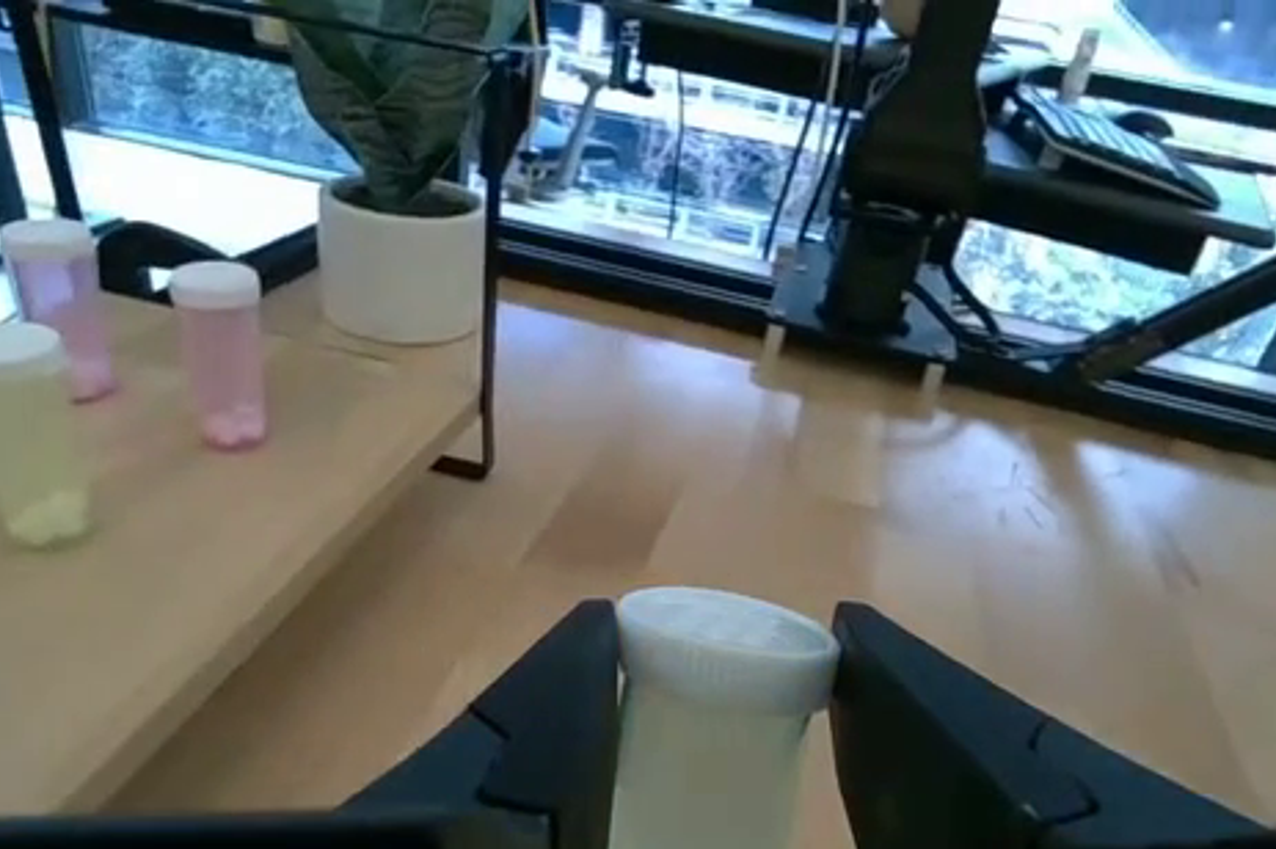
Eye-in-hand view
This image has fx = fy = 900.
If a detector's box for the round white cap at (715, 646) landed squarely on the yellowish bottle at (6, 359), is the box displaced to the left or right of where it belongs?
left

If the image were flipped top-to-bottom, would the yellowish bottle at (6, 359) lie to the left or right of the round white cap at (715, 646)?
left

